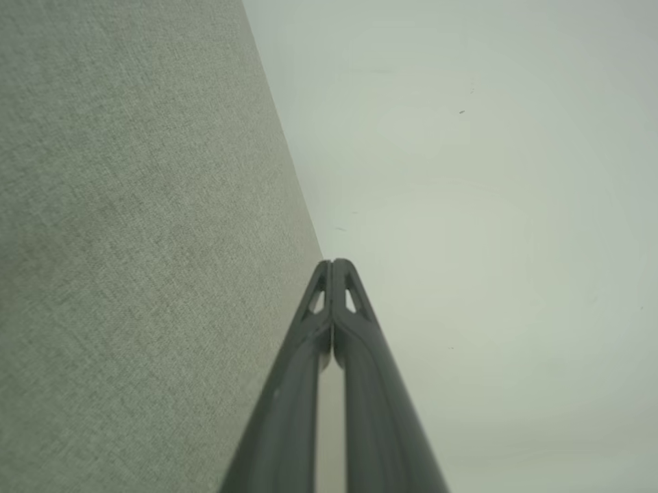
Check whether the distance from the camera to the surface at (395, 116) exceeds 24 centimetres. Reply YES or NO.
YES

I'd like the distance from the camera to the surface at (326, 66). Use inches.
18.1 inches

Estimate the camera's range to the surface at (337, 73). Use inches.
18.2 inches

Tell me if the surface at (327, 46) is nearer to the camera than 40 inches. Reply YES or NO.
YES

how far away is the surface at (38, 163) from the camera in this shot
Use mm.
140 millimetres

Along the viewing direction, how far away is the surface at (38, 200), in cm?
13.9 centimetres

